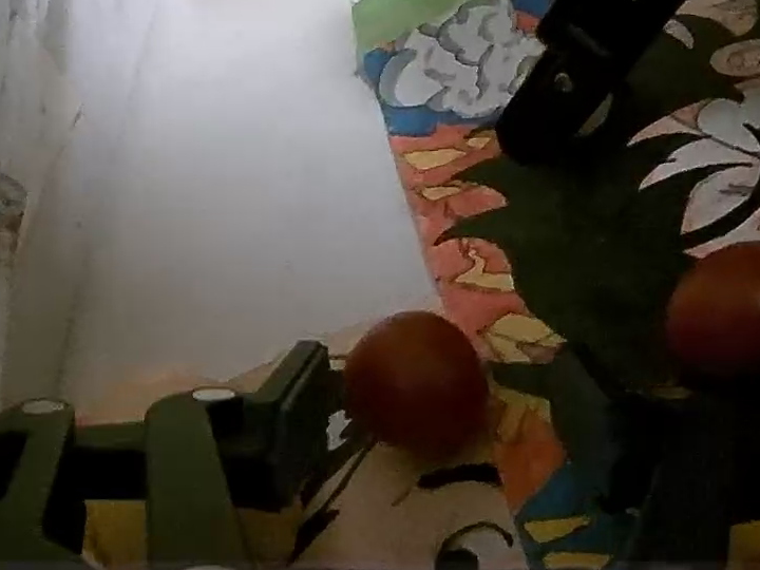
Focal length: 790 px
Question: Camera-to-red tomato-looking fruit seen at (415, 379) range? [mm] Reply in plain English.
Answer: Roughly 161 millimetres.

Question: Would you mind estimating how wide the red tomato-looking fruit seen at (415, 379) is? [mm] Reply in plain English.
Answer: It measures about 32 millimetres.

